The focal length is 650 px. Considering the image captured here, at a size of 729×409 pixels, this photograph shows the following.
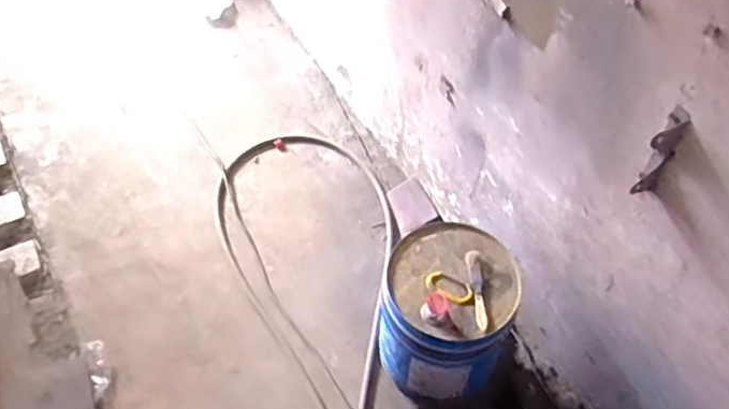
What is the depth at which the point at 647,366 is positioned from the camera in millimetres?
1209

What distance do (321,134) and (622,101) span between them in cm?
111.8

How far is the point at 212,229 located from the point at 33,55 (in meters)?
0.978

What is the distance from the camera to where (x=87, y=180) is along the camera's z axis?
6.030ft

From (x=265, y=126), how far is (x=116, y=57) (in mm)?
634

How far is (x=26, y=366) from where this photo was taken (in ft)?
4.880

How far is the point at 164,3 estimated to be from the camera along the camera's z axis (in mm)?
2410

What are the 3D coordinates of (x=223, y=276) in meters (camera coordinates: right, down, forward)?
(-0.356, 0.182, 1.652)

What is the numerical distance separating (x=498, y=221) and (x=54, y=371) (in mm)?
1063

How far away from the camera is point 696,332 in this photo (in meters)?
1.053

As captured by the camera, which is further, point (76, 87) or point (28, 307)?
point (76, 87)

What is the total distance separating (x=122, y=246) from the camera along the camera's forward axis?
1702 mm

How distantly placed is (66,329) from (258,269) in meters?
0.474

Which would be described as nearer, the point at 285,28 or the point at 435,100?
the point at 435,100

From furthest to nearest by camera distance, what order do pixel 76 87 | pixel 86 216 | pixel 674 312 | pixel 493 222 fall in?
pixel 76 87, pixel 86 216, pixel 493 222, pixel 674 312

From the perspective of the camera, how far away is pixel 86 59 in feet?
7.198

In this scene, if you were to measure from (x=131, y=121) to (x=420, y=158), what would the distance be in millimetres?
893

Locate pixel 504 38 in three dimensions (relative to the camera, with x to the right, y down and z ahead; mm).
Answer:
(252, -300, 1185)

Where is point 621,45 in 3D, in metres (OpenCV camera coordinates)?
(0.357, -0.221, 0.916)

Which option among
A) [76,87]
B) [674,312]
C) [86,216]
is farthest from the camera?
[76,87]

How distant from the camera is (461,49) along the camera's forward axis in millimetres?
1335

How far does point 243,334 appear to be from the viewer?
156.8 cm

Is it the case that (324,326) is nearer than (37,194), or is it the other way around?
(324,326)
